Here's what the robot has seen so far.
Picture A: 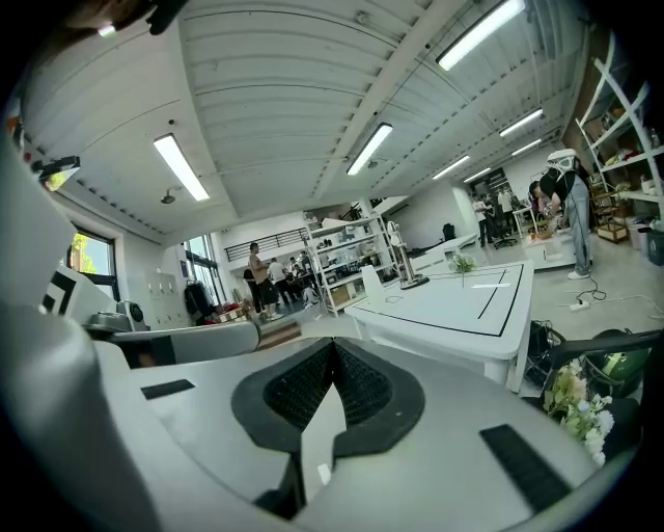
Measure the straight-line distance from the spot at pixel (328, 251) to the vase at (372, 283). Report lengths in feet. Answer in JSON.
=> {"estimate_ft": 9.7}
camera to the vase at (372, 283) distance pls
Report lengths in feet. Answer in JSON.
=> {"estimate_ft": 2.1}
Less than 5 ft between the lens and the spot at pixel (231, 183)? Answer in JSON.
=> {"estimate": false}
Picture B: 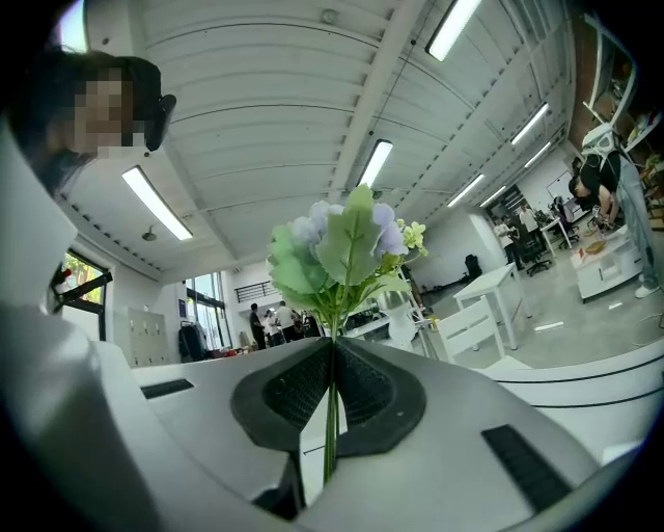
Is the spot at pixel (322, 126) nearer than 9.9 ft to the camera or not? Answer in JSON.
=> {"estimate": true}
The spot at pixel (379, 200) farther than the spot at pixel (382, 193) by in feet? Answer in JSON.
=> {"estimate_ft": 2.7}
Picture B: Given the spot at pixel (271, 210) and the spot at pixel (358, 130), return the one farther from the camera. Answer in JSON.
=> {"estimate": "spot at pixel (271, 210)"}
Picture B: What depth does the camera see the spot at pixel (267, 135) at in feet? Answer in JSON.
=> {"estimate_ft": 4.2}
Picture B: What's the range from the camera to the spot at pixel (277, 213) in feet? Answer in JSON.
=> {"estimate_ft": 8.2}
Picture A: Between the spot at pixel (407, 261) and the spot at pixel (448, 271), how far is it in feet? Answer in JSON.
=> {"estimate_ft": 0.8}
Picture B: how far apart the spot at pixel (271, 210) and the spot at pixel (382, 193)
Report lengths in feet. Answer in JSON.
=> {"estimate_ft": 5.8}
